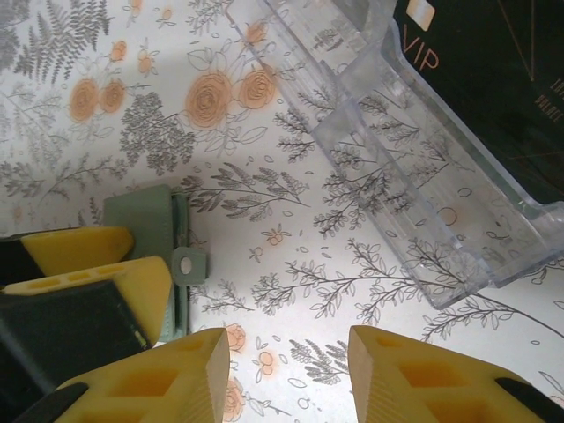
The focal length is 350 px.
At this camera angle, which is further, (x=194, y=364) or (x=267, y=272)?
(x=267, y=272)

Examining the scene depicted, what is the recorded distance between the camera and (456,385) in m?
0.066

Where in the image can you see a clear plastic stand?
[414,195]

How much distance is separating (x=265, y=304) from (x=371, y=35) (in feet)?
0.547

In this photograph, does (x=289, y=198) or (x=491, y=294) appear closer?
(x=491, y=294)

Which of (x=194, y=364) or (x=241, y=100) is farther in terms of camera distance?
(x=241, y=100)

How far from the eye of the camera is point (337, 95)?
0.198m

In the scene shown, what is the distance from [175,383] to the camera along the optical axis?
64 mm

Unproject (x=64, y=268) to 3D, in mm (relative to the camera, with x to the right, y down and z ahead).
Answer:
(-140, 36, 217)

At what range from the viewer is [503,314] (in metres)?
0.153

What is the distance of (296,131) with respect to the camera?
20.8 centimetres

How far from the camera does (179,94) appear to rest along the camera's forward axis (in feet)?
0.837

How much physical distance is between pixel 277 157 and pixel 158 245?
10.1 centimetres

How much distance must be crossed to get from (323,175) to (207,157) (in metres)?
0.087

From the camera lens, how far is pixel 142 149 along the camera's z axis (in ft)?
0.884

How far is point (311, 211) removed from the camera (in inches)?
7.86

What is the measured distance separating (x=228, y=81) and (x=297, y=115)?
0.061 metres

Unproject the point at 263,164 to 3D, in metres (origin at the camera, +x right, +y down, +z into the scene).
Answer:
(-0.014, -0.029, 0.217)
